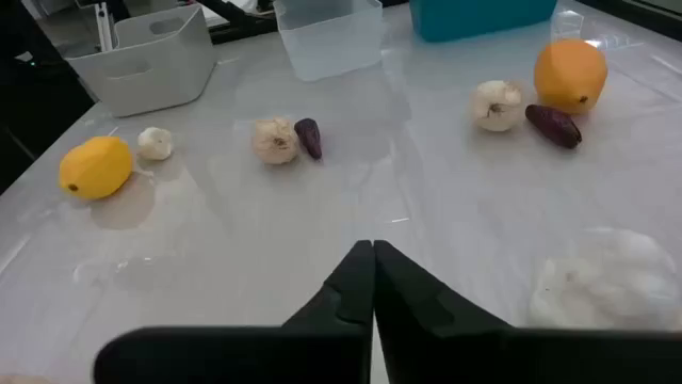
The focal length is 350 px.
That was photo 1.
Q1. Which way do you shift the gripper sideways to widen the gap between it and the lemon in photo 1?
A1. Right

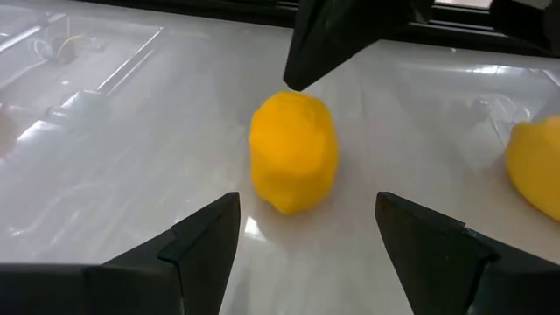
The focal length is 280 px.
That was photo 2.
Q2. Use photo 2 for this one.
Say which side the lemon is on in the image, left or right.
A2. Right

